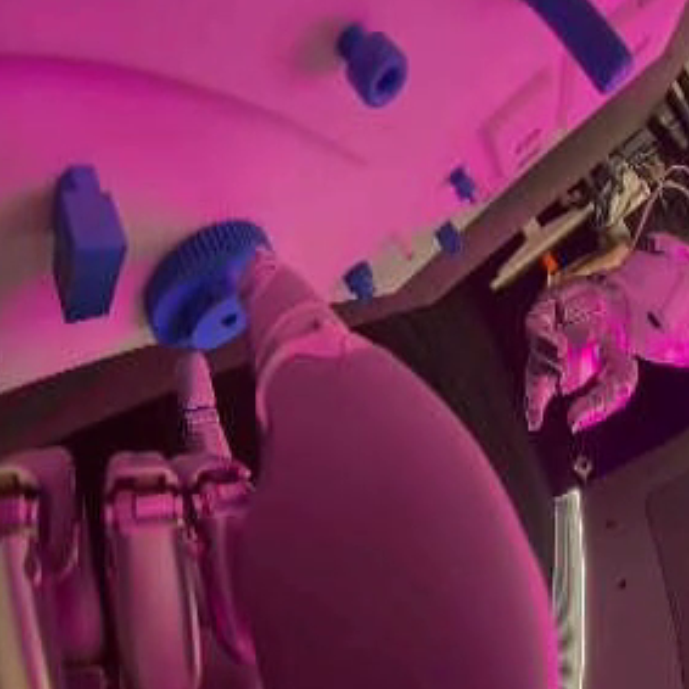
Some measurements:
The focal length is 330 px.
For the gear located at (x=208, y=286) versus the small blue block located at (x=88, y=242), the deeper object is the gear.
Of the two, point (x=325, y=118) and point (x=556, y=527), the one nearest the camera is point (x=325, y=118).
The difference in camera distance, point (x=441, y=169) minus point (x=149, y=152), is 0.126 m.
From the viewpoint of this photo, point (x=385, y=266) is 0.298 m away.
